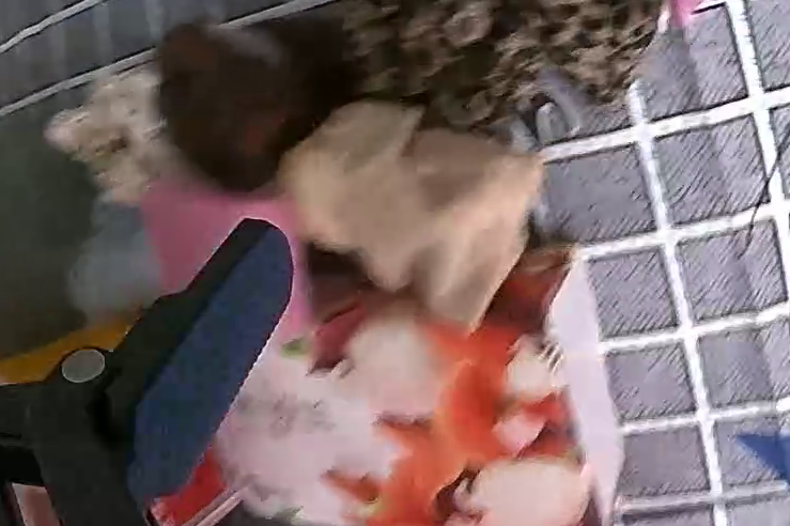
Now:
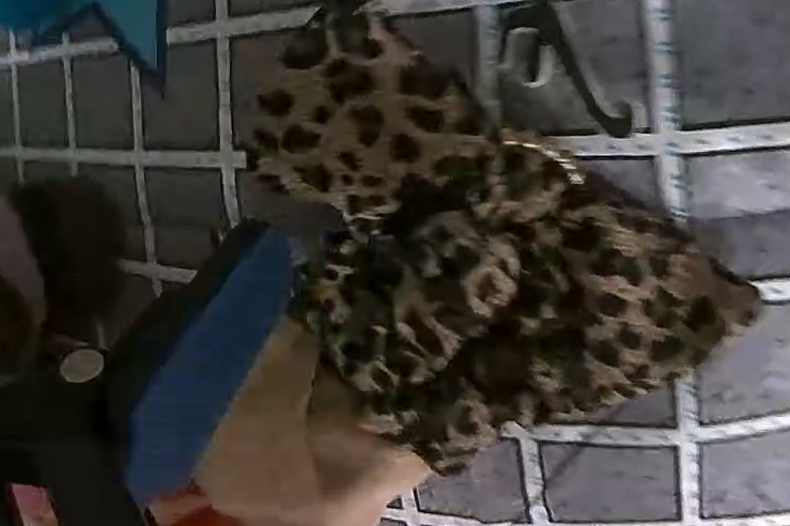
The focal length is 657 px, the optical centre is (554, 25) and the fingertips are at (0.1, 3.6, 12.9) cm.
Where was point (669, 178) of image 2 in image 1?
out of view
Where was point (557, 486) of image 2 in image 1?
[783, 132]
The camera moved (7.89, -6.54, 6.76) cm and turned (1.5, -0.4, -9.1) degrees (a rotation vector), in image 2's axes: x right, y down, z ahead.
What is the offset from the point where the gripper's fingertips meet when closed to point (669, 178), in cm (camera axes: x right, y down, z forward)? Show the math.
Same point in image 1: out of view, so can't triangulate
Depth by eye ≈ 16.0 cm
Right of the camera = (x - centre x) × depth / focal length = (669 - 554) × 16.0 / 657 = 2.8 cm
Down from the camera = (y - centre y) × depth / focal length = (178 - 25) × 16.0 / 657 = 3.7 cm
From the fingertips = (right, down, depth) - fingertips = (2.8, 3.7, 16.0) - (0.1, 3.6, 12.9) = (2.7, 0.1, 3.1) cm
Between the fingers? no
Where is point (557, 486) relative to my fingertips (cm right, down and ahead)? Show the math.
Same point in image 1: (783, 132)
Lens distortion: too large to triangulate
Depth by eye ≈ 16.5 cm
Right of the camera ≈ 0.1 cm
Down from the camera ≈ 14.2 cm
From the fingertips = (right, down, depth) - fingertips = (0.1, 14.2, 16.5) - (0.1, 3.6, 12.9) = (0.0, 10.6, 3.6) cm
Between the fingers? no
